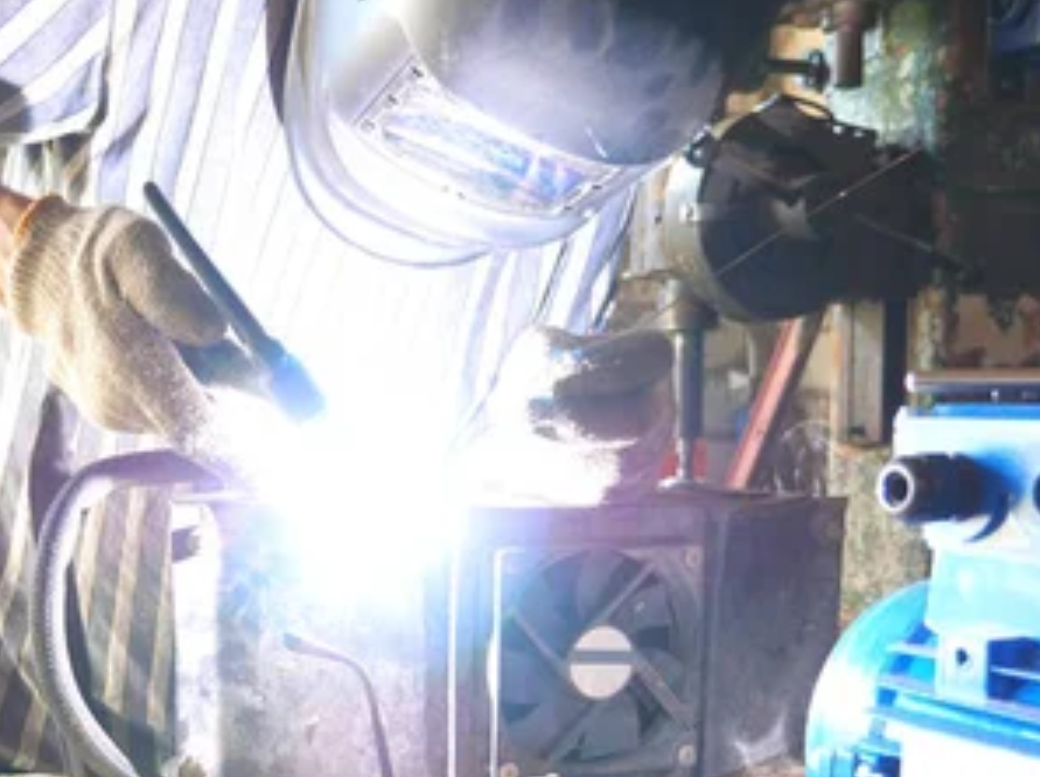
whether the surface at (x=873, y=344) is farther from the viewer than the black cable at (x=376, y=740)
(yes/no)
Yes.
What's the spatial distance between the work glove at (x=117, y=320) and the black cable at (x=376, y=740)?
Roughly 0.33 m.
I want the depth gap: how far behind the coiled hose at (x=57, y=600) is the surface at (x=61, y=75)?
Roughly 0.21 m.
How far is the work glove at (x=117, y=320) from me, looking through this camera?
Roughly 1.14 m.
